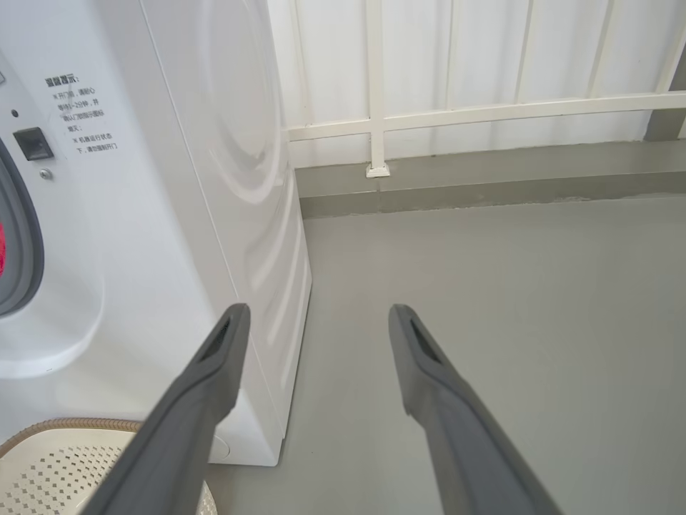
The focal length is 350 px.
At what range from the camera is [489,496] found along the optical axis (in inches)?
2.31

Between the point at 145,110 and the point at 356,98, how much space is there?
105.3 cm

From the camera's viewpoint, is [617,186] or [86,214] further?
[617,186]

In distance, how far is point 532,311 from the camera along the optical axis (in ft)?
2.39

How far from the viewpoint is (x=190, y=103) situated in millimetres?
282

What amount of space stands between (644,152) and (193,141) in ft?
4.56

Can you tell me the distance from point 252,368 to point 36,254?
241 millimetres

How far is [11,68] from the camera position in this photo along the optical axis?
0.19 metres

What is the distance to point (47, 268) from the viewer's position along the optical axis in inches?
11.87

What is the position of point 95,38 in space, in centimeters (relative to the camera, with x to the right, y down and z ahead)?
(-13.9, -12.3, 18.9)

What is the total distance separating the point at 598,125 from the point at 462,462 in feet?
5.00

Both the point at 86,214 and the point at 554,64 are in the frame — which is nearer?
the point at 86,214

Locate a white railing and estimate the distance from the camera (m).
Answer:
(494, 111), 1.123 m

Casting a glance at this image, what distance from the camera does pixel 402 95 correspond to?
46.05 inches

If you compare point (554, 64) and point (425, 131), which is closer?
point (554, 64)

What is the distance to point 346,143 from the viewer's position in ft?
4.15

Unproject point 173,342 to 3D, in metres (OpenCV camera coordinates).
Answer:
(-0.166, 0.083, 0.322)

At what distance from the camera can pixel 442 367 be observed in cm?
8.6
